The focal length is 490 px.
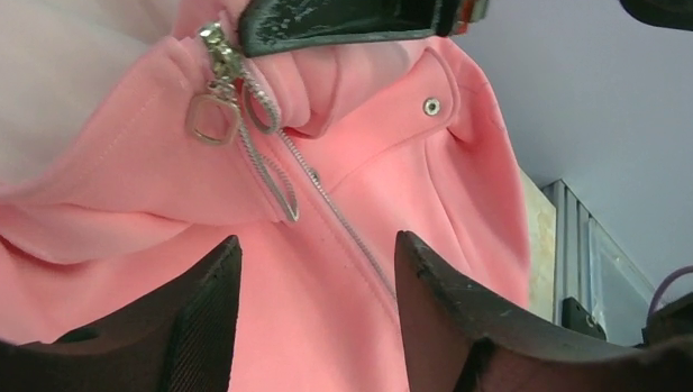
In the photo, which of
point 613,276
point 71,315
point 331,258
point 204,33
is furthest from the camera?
point 613,276

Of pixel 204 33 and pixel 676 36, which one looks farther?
pixel 676 36

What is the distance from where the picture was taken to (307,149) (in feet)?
1.14

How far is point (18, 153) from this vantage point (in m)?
0.20

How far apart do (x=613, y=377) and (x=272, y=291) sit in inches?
10.43

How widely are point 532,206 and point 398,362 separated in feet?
1.26

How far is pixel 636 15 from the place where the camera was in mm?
232

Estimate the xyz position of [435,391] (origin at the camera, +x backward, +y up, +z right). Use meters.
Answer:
(-0.098, -0.039, 0.017)

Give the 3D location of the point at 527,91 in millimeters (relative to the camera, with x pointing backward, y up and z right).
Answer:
(-662, 141, 243)

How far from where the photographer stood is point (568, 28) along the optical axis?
600mm

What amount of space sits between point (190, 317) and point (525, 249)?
444mm

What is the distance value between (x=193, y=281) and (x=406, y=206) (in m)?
0.32

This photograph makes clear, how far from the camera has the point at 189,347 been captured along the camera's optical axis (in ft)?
0.28

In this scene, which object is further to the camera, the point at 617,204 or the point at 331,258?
the point at 617,204

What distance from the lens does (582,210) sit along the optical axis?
28.65 inches

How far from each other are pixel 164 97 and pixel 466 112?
38.1cm

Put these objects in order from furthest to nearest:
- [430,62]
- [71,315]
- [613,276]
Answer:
1. [613,276]
2. [430,62]
3. [71,315]

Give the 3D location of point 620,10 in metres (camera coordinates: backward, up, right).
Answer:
(-0.571, 0.216, 0.318)

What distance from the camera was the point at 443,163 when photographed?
484mm

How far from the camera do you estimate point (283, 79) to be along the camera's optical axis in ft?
0.57

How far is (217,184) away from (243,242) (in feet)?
0.29

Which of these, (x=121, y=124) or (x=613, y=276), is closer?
(x=121, y=124)

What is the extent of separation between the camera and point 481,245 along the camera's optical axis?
46.2 cm
